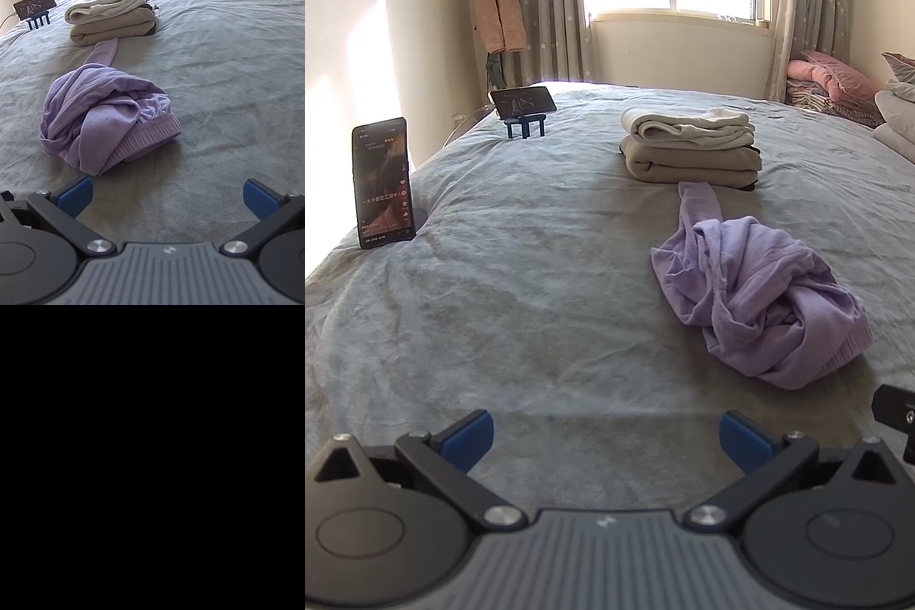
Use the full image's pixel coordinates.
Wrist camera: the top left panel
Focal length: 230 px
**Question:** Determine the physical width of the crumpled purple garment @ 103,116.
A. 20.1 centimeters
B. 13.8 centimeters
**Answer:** B.

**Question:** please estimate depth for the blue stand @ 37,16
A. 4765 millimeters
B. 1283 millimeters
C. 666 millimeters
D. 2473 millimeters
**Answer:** C.

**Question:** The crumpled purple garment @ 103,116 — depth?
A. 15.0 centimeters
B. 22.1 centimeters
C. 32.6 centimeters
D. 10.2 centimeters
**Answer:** B.

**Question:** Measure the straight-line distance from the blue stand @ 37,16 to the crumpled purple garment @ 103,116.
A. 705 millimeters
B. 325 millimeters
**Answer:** A.

